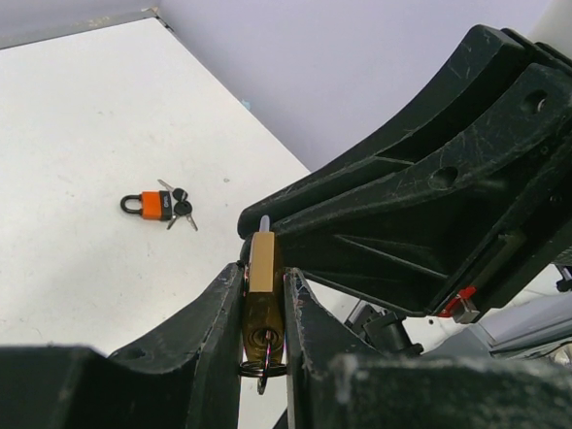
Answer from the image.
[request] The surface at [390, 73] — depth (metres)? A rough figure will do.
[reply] 0.74 m
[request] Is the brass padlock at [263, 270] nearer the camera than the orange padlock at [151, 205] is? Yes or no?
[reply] yes
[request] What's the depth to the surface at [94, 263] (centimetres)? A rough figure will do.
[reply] 55 cm
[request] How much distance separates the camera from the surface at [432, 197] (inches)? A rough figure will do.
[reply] 5 in
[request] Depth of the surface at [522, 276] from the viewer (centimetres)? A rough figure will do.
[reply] 15 cm
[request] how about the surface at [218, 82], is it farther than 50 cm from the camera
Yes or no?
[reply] yes
